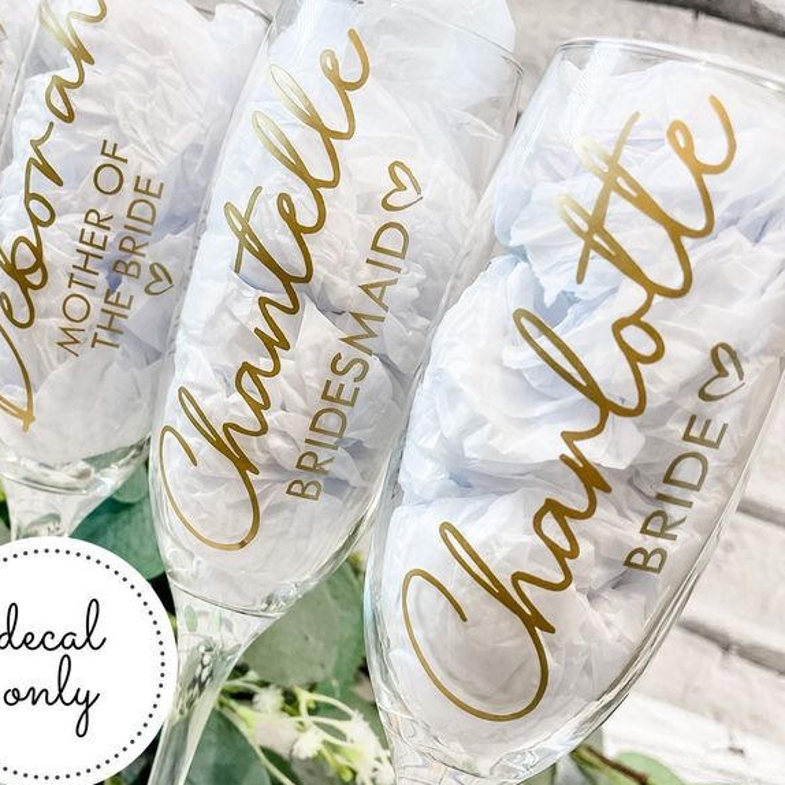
Length of the gold name decal at (x=587, y=386)?
A: 21 cm B: 10 cm
B
Checking: how far is the gold name decal at (x=587, y=386) from the champagne flute at (x=307, y=460)?
A: 3 cm B: 6 cm
B
Depth check: which is nearer the camera, the gold name decal at (x=587, y=386) or the champagne flute at (x=307, y=460)?
A: the gold name decal B: the champagne flute
A
